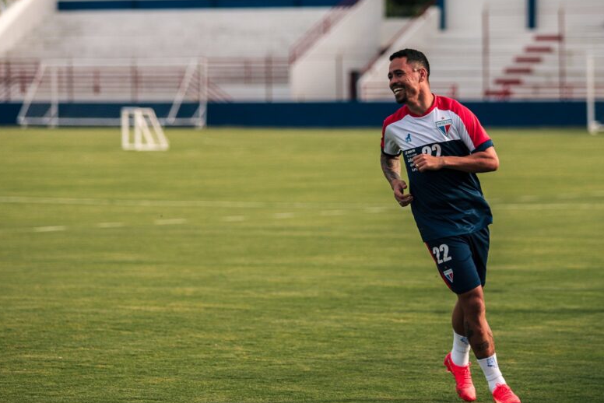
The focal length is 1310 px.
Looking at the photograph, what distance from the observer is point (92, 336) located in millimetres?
9269

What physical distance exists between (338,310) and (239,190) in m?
12.3

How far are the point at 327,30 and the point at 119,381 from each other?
5303 cm

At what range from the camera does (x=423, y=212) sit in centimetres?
716

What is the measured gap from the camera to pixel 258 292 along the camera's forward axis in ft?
37.2

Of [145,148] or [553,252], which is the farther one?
[145,148]

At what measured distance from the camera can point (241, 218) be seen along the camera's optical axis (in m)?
17.8

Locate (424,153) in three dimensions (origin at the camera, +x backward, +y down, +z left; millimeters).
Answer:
(-7149, -262, -670)

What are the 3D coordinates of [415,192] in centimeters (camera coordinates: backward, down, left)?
(-720, -5, -62)

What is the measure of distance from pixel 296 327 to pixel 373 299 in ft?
4.74

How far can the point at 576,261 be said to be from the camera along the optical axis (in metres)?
13.2

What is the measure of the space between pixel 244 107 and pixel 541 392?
4348 centimetres

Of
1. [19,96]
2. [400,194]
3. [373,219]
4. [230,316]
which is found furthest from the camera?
[19,96]

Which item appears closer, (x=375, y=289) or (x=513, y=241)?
(x=375, y=289)

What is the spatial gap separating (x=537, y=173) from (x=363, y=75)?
29.4m

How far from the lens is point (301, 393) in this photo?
7.48m

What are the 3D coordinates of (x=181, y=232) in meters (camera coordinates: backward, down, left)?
(-16.19, 0.38, 1.49)

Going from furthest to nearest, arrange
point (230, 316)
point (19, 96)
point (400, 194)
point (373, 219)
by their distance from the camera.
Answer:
point (19, 96)
point (373, 219)
point (230, 316)
point (400, 194)

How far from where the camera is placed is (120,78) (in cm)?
6036

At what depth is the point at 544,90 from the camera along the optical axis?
50070mm

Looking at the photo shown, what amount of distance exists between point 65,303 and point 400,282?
10.0 feet

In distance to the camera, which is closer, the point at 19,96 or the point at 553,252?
the point at 553,252

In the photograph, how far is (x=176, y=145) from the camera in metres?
37.6
